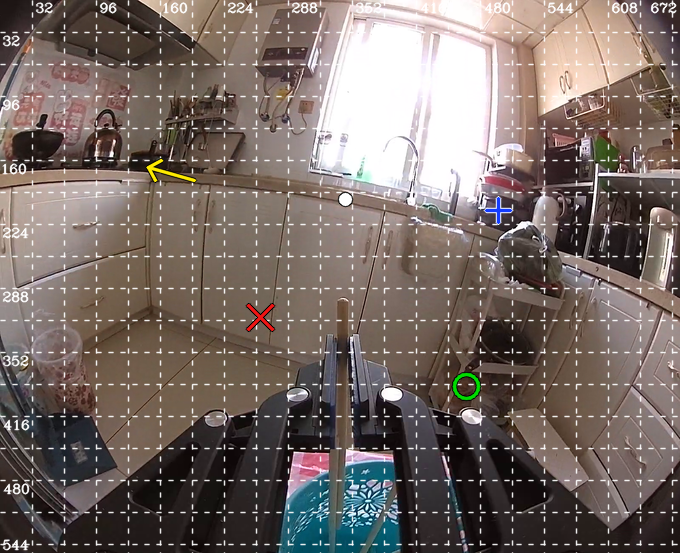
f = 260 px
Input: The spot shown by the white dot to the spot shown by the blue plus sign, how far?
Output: 853 millimeters
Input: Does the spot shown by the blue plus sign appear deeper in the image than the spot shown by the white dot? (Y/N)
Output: Y
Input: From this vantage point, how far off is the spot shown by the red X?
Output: 1113 millimeters
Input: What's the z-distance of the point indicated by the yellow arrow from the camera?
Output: 1045 millimeters
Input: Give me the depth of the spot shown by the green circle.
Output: 820 millimeters
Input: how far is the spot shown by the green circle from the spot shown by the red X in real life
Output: 893 millimeters
